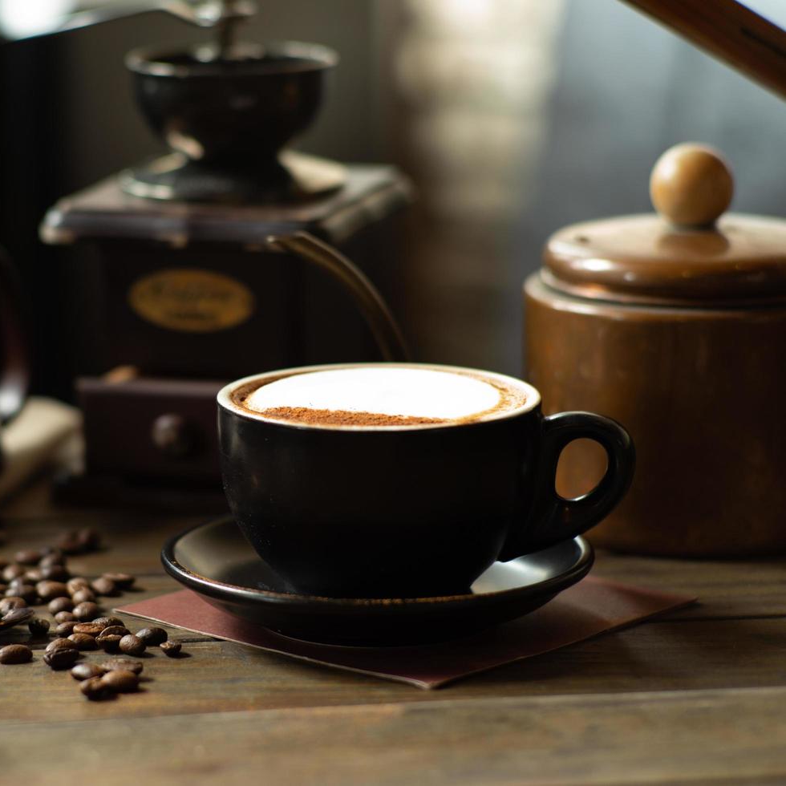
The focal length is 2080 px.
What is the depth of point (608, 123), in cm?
118.9
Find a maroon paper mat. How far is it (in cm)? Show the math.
Location: (437, 658)
Edges: (117, 611), (690, 601)
Size in pixels = √((690 - 117)² + (611 - 601)²) = 573 px
Actual size ≈ 20.8 cm
Distance = focal length · actual size / size in pixels = 2080 · 20.8 / 573 = 75.5 cm
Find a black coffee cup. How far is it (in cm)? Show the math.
Location: (408, 491)
Edges: (228, 498), (627, 484)
Size in pixels = √((627 - 228)² + (498 - 484)²) = 399 px
Actual size ≈ 13.8 cm
Distance = focal length · actual size / size in pixels = 2080 · 13.8 / 399 = 71.9 cm
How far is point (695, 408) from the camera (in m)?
0.82
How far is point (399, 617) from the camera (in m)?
0.71
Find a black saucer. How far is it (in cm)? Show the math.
Location: (362, 617)
Edges: (165, 567), (581, 578)
Size in pixels = √((581 - 165)² + (578 - 567)²) = 416 px
Actual size ≈ 14.6 cm
Distance = focal length · actual size / size in pixels = 2080 · 14.6 / 416 = 73.0 cm
